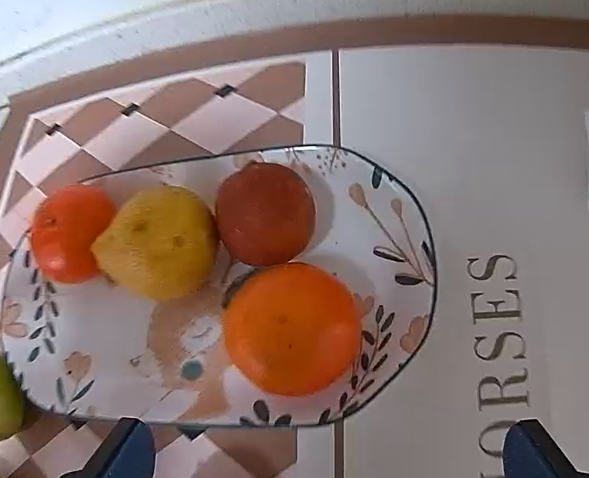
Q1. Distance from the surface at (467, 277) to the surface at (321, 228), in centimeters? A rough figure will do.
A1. I get 9 centimeters.

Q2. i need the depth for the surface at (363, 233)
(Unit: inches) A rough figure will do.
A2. I'd estimate 11 inches.

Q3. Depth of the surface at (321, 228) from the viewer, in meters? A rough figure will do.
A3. 0.28 meters.

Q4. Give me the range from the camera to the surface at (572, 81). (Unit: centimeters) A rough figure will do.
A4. About 30 centimeters from the camera.

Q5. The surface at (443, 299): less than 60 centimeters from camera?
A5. yes

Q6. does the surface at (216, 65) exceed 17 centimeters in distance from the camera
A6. yes

